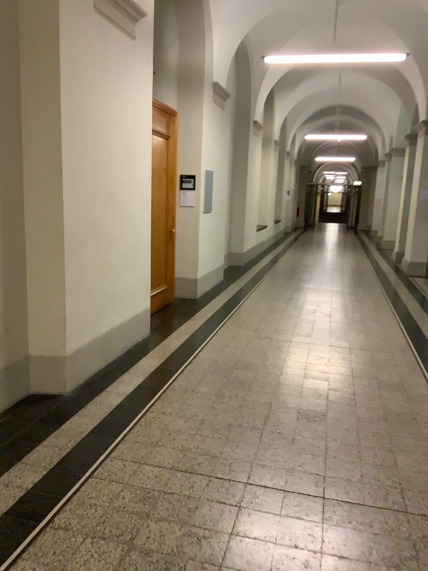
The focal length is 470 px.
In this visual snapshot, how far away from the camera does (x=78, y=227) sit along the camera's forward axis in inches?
140

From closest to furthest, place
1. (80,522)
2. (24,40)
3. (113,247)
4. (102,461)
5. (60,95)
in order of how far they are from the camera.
(80,522)
(102,461)
(24,40)
(60,95)
(113,247)

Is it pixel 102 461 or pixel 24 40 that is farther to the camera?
pixel 24 40

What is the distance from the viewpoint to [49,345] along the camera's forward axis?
3.45 metres

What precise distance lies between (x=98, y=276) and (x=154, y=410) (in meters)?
1.24

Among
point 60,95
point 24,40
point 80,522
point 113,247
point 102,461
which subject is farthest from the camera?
point 113,247

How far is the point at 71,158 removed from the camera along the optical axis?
3.39 meters

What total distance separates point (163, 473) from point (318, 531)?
87 centimetres

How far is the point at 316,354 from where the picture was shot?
181 inches

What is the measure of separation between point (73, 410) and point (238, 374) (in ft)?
4.63

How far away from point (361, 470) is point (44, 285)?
2383 mm

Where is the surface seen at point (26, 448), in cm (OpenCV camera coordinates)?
(-109, 99, 278)

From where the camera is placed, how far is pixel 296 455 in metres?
2.83

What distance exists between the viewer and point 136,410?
332 centimetres

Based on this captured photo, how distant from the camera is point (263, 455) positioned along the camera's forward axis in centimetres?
282

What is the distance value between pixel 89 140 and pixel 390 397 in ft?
9.98

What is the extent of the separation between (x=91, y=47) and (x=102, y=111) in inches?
18.5

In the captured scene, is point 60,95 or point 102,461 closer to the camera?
point 102,461

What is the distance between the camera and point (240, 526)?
220 cm

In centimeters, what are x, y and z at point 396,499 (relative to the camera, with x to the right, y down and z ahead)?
(95, 114, 245)

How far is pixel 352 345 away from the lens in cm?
487

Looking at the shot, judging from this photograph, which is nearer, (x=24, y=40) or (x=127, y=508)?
(x=127, y=508)

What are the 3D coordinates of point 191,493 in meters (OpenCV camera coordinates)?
(-0.11, 1.09, 2.43)
